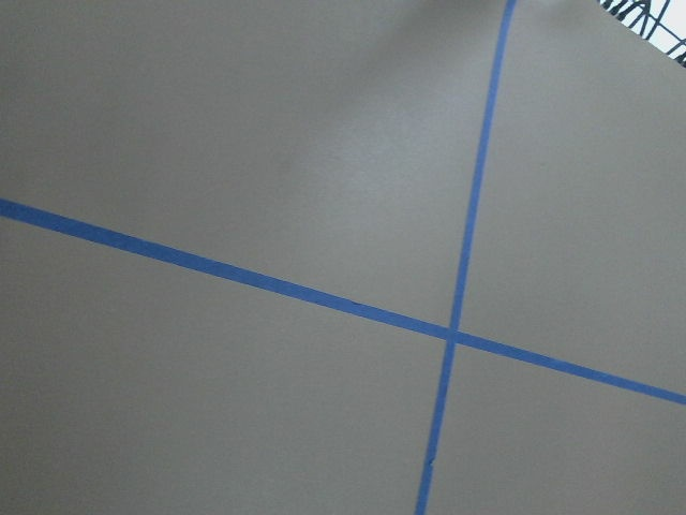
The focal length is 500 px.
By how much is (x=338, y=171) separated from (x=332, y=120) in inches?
1.60

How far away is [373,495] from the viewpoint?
0.374m

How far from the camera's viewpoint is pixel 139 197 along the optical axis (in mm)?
326

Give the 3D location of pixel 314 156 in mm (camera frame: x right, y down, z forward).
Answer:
(-22, -80, 383)

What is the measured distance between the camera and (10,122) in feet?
0.980

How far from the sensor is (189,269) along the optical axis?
1.096 feet

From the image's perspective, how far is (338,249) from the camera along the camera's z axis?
15.07 inches

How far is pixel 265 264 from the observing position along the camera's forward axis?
1.172ft

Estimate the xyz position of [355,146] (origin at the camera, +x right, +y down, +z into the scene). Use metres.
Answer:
(0.010, -0.091, 0.399)

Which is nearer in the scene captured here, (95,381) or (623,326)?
(95,381)

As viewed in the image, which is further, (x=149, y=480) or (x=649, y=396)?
(x=649, y=396)

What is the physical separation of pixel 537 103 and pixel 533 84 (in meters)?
0.020

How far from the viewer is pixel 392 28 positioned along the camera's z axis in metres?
0.427

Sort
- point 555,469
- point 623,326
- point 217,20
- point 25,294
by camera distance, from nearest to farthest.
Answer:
point 25,294, point 217,20, point 555,469, point 623,326

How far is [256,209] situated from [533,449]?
32.2 centimetres

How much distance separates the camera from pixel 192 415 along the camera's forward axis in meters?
0.325

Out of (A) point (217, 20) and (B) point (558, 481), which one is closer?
(A) point (217, 20)

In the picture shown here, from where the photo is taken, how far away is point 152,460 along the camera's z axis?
31.2 centimetres

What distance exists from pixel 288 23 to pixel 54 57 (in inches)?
6.59

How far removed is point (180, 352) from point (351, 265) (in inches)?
5.49

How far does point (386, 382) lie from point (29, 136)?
295 mm

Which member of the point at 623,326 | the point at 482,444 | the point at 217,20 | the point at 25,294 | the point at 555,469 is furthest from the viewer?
the point at 623,326

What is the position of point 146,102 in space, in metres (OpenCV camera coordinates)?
(-0.132, -0.105, 0.334)
